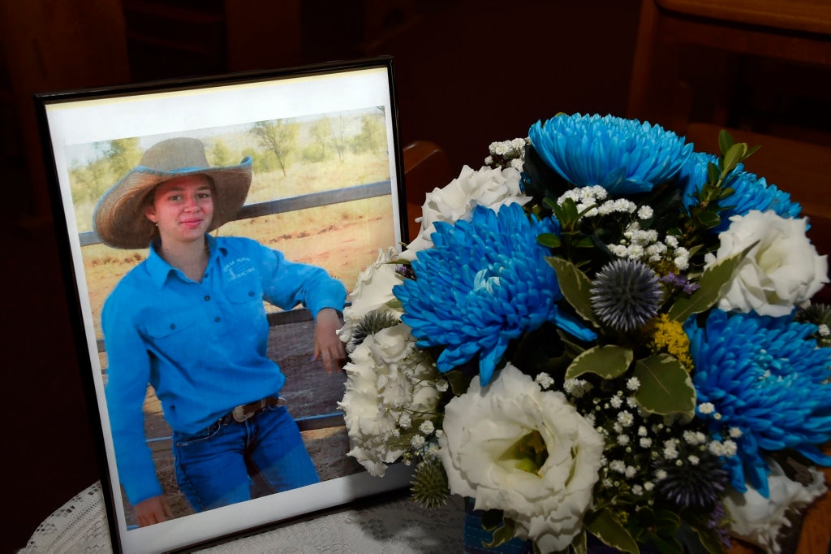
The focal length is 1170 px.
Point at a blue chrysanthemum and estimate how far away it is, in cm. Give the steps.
Location: (483, 288)
Edge pixels: (416, 344), (557, 226)
Size in pixels = sqrt((557 - 416)^2 + (344 - 226)^2) = 184 px
Real size: about 11.5 cm
Depth = focal length * real size / size in pixels = 1170 * 11.5 / 184 = 73.1 cm
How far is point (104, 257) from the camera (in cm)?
85.4
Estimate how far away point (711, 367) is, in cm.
71.0
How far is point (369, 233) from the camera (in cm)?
93.2
